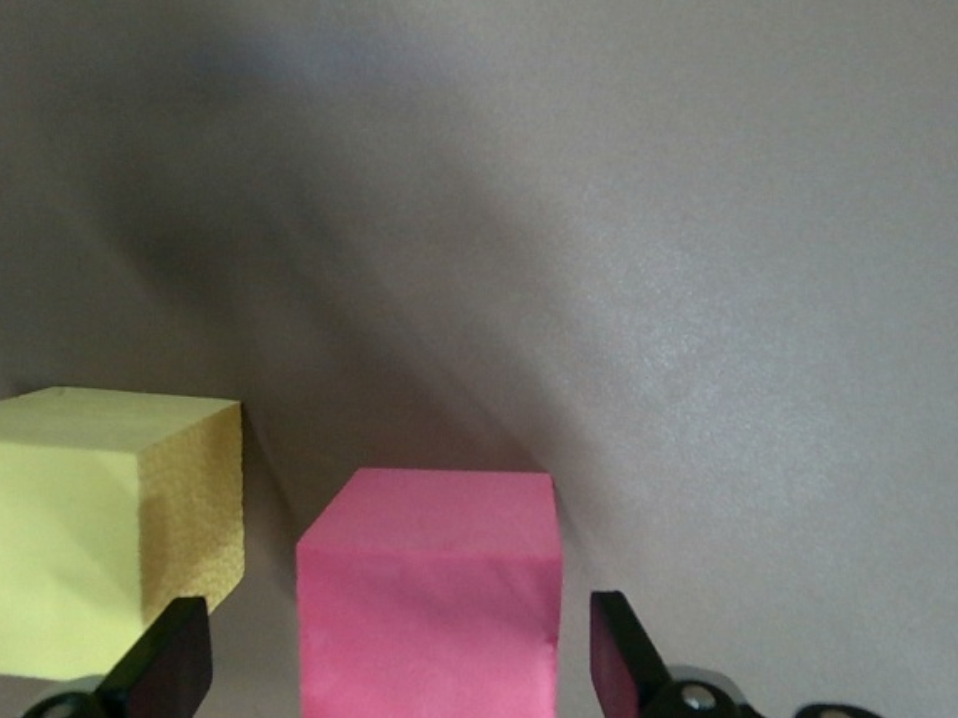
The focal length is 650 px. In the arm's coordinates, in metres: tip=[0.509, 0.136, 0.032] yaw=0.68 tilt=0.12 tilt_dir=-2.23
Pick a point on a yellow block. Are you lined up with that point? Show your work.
Yellow block: at (66, 509)
Spot straight below the gripper: (401, 601)
Error right in the picture ~ -0.072 m
Error up in the picture ~ 0.030 m
Picture right, in the arm's axes = (cos(yaw), sin(yaw)) = (cos(0.68), sin(0.68)) = (0.778, 0.629)
Picture up, in the arm's axes = (-sin(yaw), cos(yaw)) = (-0.629, 0.778)
Move = error right * picture right + error up * picture up = -0.072 * (0.778, 0.629) + 0.030 * (-0.629, 0.778) = (-0.075, -0.022) m
New position = tip + move = (0.509, 0.136) + (-0.075, -0.022) = (0.434, 0.114) m
Distance to move = sqrt((-0.075)**2 + (-0.022)**2) = 0.078 m
Lined up (within 0.02 m)? 0.078 >= 0.02, so no
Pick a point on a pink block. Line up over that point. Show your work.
Pink block: at (431, 571)
Spot straight below the gripper: (401, 601)
Error right in the picture ~ 0.011 m
Error up in the picture ~ 0.018 m
Picture right, in the arm's axes = (cos(yaw), sin(yaw)) = (cos(0.68), sin(0.68)) = (0.778, 0.629)
Picture up, in the arm's axes = (-sin(yaw), cos(yaw)) = (-0.629, 0.778)
Move = error right * picture right + error up * picture up = 0.011 * (0.778, 0.629) + 0.018 * (-0.629, 0.778) = (-0.003, 0.021) m
New position = tip + move = (0.509, 0.136) + (-0.003, 0.021) = (0.506, 0.157) m
Distance to move = sqrt((-0.003)**2 + 0.021**2) = 0.021 m
Lined up before moving (within 0.02 m)? 0.021 >= 0.02, so no
